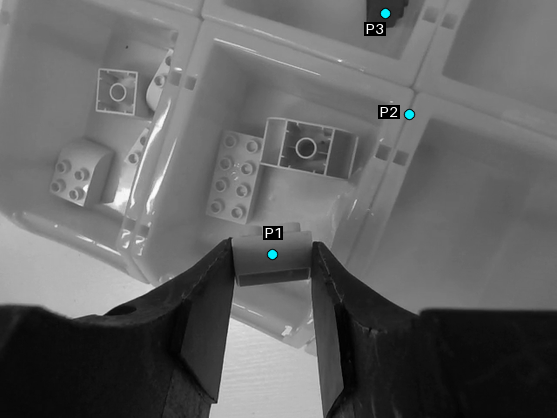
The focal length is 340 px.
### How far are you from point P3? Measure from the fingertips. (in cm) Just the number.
16.6

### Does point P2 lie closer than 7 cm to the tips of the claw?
No

